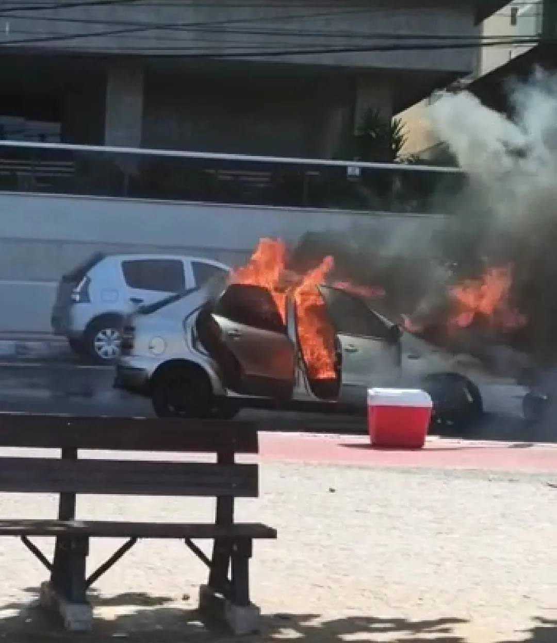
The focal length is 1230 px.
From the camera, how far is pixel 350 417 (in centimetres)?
1844

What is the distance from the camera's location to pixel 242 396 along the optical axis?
18.1m

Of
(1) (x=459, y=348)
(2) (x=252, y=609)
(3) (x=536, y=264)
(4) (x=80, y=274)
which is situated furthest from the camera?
(4) (x=80, y=274)

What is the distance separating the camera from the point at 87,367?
749 inches

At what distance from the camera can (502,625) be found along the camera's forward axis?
6.33 metres

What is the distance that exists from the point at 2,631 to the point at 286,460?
25.9ft

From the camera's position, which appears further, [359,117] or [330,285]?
[359,117]

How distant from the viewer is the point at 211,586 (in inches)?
254

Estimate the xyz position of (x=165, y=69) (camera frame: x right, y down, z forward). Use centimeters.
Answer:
(-233, -521, 2533)

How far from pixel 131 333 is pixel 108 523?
12.3m

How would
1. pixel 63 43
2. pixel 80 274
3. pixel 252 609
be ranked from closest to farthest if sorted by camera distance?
pixel 252 609
pixel 80 274
pixel 63 43

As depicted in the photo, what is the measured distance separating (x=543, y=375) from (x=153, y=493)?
6.82 m

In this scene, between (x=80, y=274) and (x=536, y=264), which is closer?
(x=536, y=264)

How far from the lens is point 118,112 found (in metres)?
25.3

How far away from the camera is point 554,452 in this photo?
15.8 meters

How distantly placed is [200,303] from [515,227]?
430 inches

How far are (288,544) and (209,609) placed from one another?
206cm

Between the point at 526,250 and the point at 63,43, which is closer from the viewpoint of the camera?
the point at 526,250

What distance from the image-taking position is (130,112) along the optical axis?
82.9 ft

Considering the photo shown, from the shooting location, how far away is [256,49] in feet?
79.3

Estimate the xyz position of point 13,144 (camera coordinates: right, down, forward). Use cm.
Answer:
(-445, -298, 2058)

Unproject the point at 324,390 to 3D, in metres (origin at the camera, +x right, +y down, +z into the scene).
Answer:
(0.67, 1.01, 18.06)

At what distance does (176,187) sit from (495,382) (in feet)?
23.4
